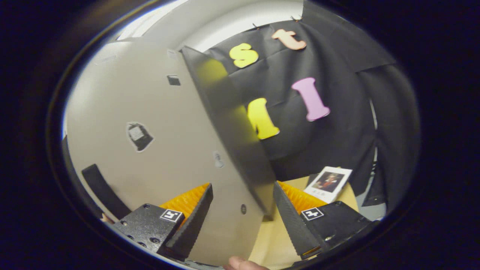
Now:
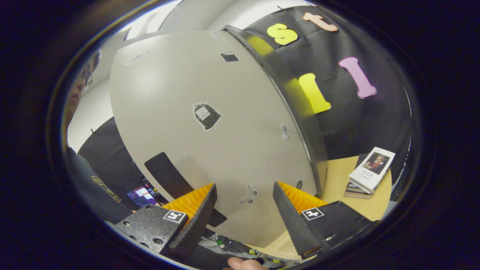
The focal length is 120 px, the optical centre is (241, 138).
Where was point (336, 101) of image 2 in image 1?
[284, 126]
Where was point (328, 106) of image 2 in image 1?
[276, 131]
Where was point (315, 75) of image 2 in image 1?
[266, 99]
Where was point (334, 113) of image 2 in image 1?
[281, 137]
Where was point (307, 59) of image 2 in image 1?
[261, 83]
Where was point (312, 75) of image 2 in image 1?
[264, 99]
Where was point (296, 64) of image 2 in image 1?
[249, 88]
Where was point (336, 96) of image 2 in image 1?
[284, 121]
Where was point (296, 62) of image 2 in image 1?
[248, 87]
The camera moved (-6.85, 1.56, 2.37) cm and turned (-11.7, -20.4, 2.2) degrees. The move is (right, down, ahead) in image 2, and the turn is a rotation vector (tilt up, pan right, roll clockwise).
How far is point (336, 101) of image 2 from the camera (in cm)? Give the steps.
Same point in image 1: (284, 126)
Lens distortion: too large to triangulate
Depth ≈ 47.9 cm
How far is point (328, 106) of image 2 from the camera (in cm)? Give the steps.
Same point in image 1: (276, 131)
Lens distortion: too large to triangulate
Depth ≈ 53.1 cm
